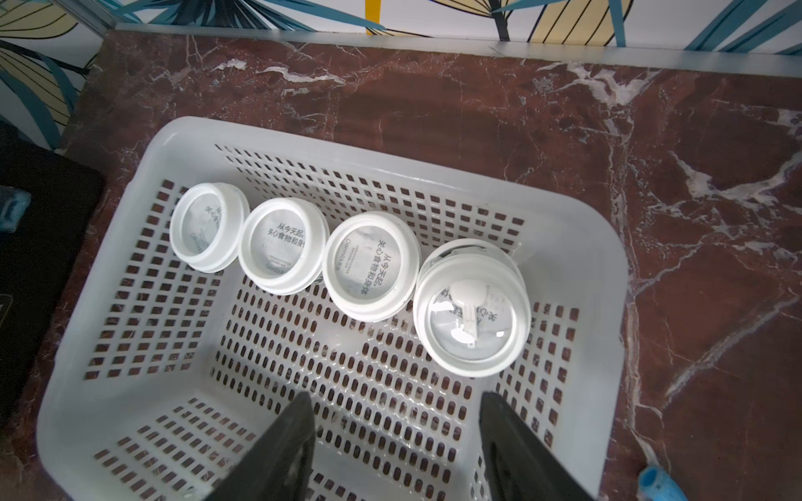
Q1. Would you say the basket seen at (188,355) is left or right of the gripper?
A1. To bring the tool in line with the basket, nudge it left.

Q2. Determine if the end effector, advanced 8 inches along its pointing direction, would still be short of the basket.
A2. no

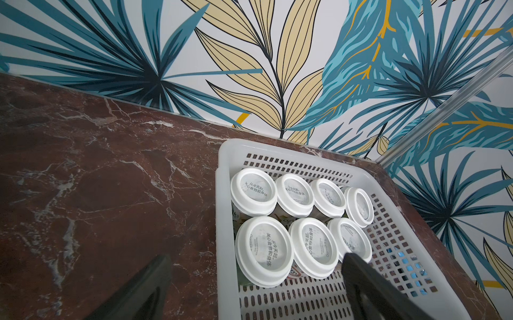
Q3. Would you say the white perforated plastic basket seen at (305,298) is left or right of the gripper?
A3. To bring the tool in line with the white perforated plastic basket, nudge it right.

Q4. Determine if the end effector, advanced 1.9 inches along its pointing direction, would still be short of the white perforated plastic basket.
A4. yes

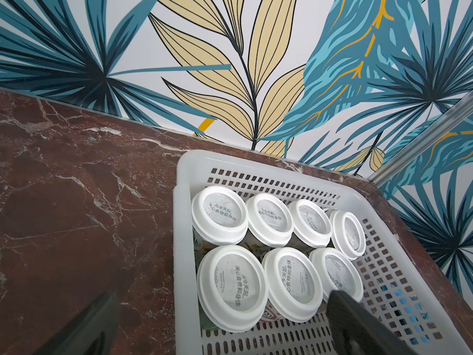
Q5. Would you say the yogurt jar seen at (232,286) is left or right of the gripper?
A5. To bring the tool in line with the yogurt jar seen at (232,286), nudge it right.

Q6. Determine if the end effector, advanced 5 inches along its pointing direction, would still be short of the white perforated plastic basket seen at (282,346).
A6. no

